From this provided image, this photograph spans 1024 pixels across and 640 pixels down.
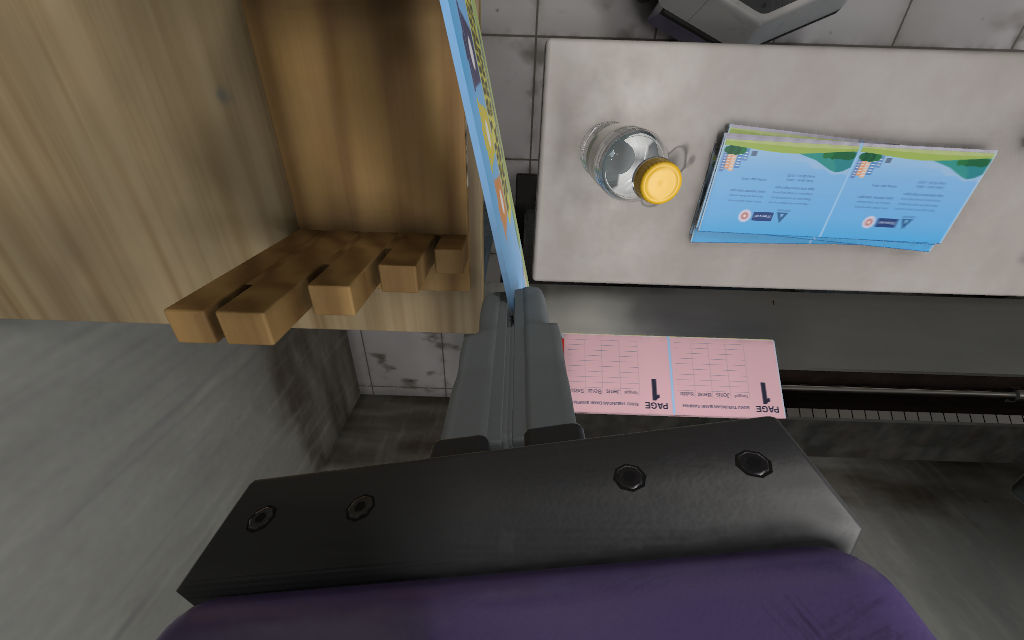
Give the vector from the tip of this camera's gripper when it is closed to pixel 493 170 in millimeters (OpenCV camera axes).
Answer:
(-9, -55, -14)

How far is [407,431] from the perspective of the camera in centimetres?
142.2

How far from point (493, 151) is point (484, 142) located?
29 mm

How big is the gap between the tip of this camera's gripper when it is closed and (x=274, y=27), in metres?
0.320

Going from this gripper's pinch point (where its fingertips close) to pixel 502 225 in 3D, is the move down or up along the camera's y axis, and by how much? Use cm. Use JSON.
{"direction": "up", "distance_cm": 3.5}

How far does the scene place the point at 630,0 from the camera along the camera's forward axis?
3.084ft

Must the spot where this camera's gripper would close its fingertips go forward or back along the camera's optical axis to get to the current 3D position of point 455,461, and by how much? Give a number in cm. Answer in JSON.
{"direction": "back", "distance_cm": 8.7}

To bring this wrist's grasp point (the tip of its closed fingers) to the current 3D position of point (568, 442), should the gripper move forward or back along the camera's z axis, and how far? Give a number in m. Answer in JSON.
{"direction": "back", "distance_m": 0.088}

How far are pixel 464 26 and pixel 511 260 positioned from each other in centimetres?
7.8

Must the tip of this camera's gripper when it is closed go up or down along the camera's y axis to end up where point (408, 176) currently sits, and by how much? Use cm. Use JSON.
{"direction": "up", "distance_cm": 12.9}

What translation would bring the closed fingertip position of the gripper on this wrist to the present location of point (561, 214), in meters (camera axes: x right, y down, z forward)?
(0.063, -0.141, 0.356)

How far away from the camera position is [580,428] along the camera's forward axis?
79 millimetres

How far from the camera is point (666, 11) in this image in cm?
81.2

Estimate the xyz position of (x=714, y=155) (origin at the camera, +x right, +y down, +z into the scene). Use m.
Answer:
(0.246, -0.200, 0.464)

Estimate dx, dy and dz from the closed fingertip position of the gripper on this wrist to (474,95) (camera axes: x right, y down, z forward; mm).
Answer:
(-14, -69, -35)

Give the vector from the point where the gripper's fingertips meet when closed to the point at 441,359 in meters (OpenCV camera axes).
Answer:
(-0.278, 0.154, 1.341)

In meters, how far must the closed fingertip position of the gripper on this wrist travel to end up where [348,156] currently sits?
0.275

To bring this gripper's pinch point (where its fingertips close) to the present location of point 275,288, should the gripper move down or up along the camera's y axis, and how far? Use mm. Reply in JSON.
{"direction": "up", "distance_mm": 21}

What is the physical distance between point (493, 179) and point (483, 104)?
0.032 m

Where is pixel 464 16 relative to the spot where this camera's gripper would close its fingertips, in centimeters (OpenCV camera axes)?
(-1.8, -10.0, -2.7)
